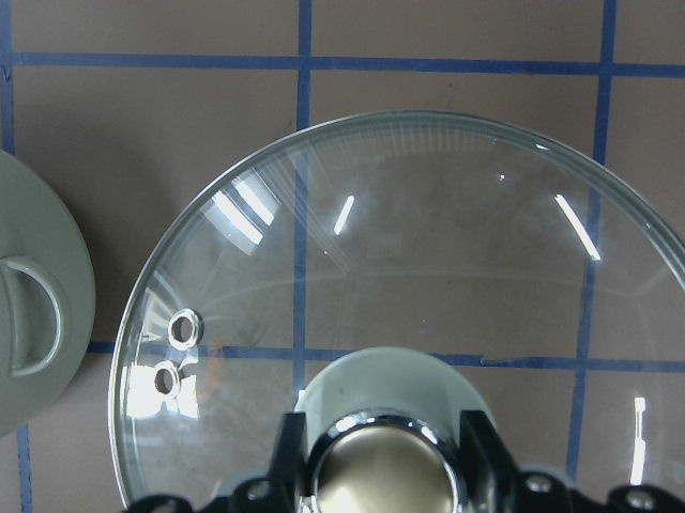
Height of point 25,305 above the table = 11.3 centimeters
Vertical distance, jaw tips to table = 25.2 centimeters
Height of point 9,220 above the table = 9.8 centimeters
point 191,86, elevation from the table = 0.0 centimeters
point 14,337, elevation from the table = 12.0 centimeters
